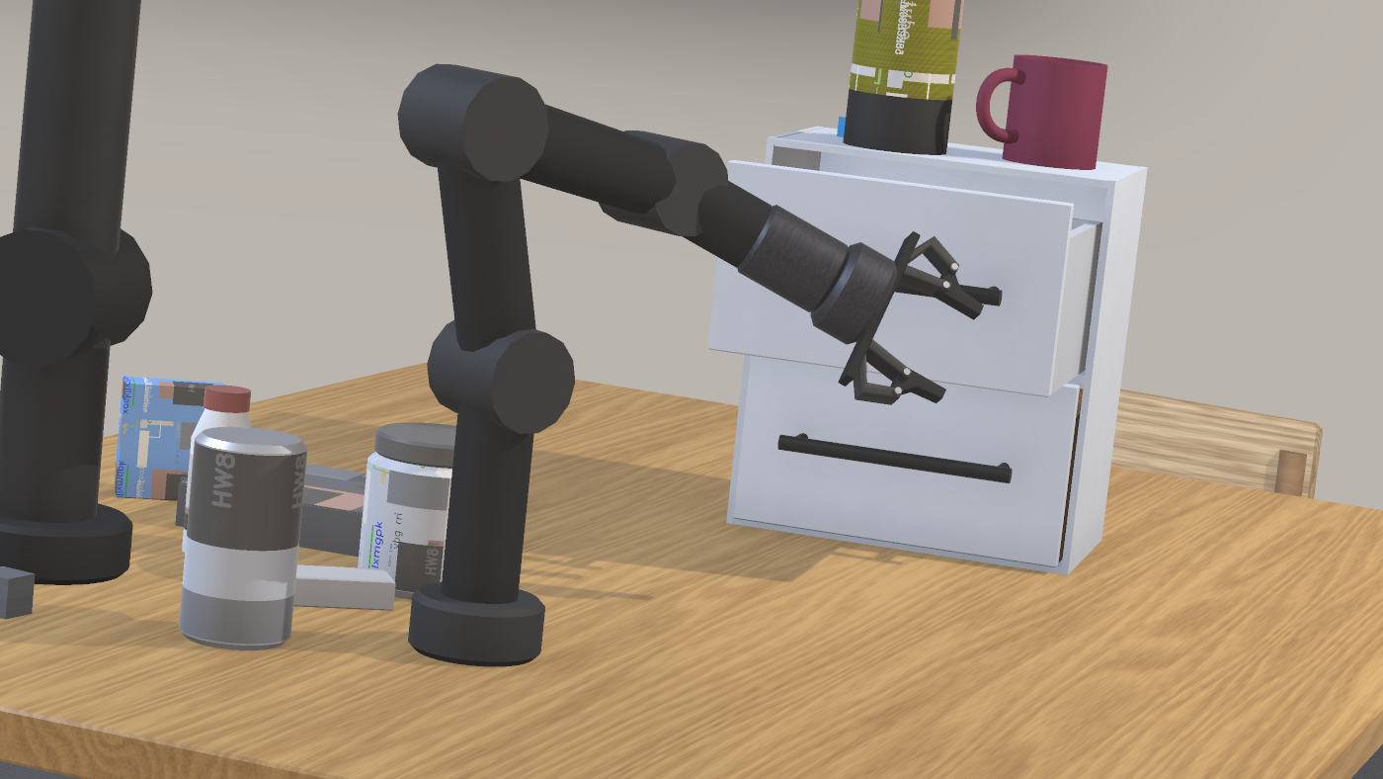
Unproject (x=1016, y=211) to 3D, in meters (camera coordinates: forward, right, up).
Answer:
(2.454, 0.219, 0.120)

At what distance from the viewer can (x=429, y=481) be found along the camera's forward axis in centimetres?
229.4

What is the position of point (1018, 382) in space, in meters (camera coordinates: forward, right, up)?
(2.468, 0.222, 0.005)

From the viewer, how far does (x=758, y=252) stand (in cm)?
234.9

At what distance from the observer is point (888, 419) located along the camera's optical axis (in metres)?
2.627

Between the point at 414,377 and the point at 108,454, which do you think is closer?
the point at 108,454

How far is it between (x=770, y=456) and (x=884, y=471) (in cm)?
8.6

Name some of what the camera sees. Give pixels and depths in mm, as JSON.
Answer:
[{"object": "box", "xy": [156, 435], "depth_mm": 2537}]

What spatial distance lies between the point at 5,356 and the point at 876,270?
21.92 inches

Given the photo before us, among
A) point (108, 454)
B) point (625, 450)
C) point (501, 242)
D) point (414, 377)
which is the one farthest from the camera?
point (414, 377)

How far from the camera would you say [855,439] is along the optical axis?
2.636 meters

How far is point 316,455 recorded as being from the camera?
2781mm

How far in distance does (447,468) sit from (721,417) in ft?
2.889

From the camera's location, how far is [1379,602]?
263.9 cm

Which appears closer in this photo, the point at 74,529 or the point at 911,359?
the point at 74,529

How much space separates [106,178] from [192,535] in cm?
24.9

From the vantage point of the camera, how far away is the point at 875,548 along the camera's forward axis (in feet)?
8.677

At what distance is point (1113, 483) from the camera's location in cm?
303.1
